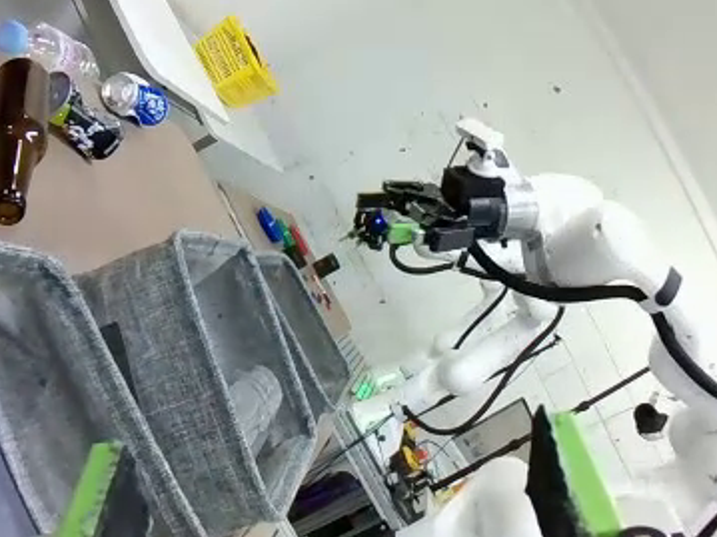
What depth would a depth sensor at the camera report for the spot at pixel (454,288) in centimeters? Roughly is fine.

341 cm

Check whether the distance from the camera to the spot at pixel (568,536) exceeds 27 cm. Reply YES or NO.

NO

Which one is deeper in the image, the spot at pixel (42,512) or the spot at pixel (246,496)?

the spot at pixel (246,496)

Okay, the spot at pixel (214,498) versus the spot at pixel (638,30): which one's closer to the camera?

the spot at pixel (214,498)

